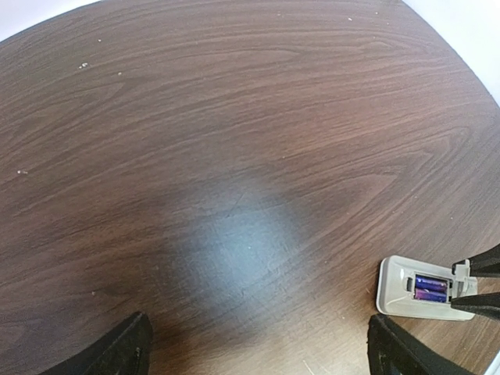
Quick one: depth of the battery located at [426, 283]? Round it. Say it as you would aloud. Nineteen centimetres
Is the battery located at [426, 283] leftward or rightward of the gripper? Right
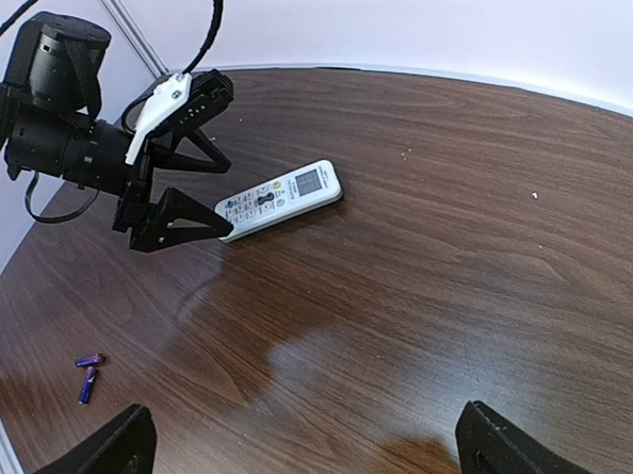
Quick one: depth of the remote control located at [311, 186]? Round it. Say it as you would aloud. Thirty-four centimetres
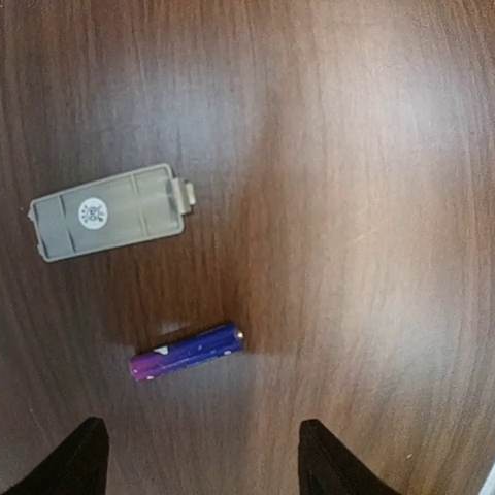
Quick one: depth of the battery located at [223, 340]? Round it. Say it as you would aloud. Twelve centimetres
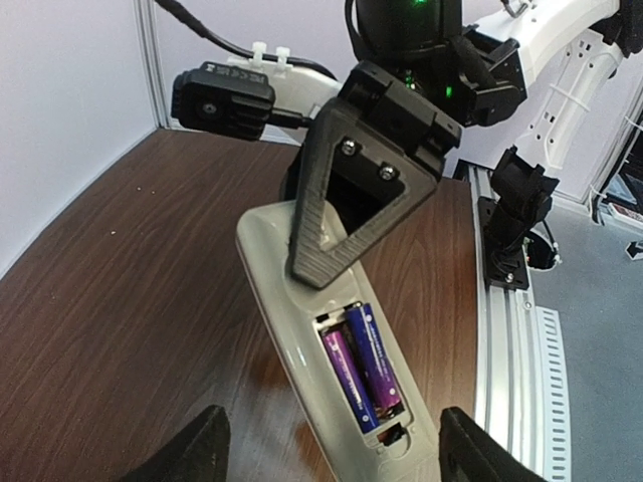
Quick one: depth of the battery located at [336, 345]? Round it. Say it as you would aloud. Thirteen centimetres
